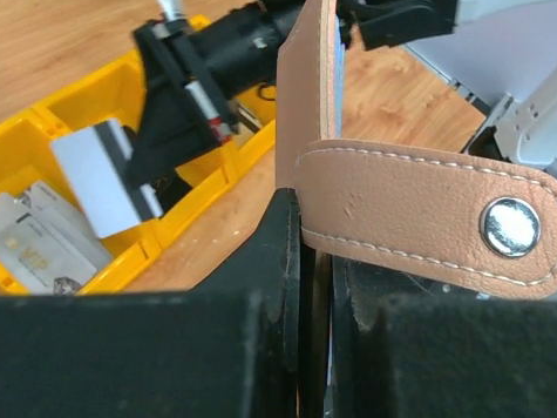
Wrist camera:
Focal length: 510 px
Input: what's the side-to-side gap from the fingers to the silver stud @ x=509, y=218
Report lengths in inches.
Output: 1.3 right
